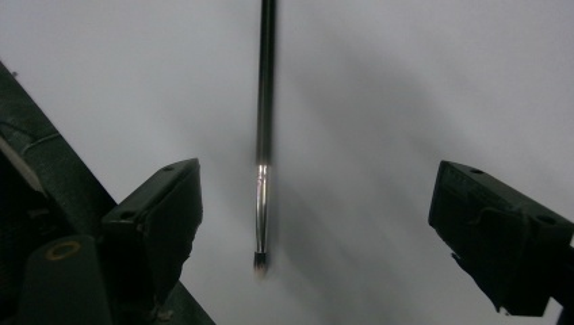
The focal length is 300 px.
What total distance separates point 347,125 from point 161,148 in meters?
0.09

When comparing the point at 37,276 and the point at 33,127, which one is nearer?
the point at 37,276

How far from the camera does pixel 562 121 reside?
0.14 m

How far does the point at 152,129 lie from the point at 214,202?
1.90 inches

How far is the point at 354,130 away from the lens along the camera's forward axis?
14.5 centimetres

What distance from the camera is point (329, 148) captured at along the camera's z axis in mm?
145

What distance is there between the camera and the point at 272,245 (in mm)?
143

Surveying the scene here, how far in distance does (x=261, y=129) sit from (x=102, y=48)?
93mm

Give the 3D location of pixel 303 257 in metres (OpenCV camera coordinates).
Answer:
(0.008, 0.046, 0.142)

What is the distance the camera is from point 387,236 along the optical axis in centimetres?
14.1

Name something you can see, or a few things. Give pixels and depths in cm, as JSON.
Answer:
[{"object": "pen", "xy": [264, 136], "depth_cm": 14.4}]

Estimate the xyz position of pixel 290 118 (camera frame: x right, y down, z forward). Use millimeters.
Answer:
(2, -22, 146)

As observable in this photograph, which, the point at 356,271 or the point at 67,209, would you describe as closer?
the point at 356,271

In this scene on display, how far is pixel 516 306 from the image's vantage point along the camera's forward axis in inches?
2.52

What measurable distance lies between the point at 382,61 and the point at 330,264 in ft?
0.34

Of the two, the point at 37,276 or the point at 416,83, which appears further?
the point at 416,83

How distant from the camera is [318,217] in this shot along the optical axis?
0.14 m

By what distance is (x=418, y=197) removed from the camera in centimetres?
14.2
